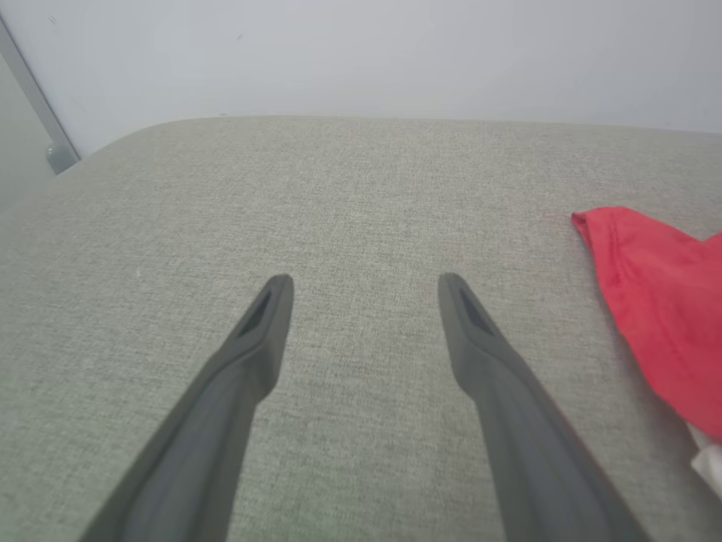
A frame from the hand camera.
Q: dist the surface at (228, 58) to the pale wall @ (427, 52)? A rough figure will do.
A: ~29 centimetres
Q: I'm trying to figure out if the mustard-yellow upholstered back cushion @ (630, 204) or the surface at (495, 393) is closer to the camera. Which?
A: The camera can't see the mustard-yellow upholstered back cushion from here.
Q: Identify the one closer to the camera: the surface at (674, 318) or the surface at (434, 77).
A: the surface at (674, 318)
Q: distance the surface at (251, 35) and the surface at (676, 126)
A rough figure will do.
A: ~59 centimetres
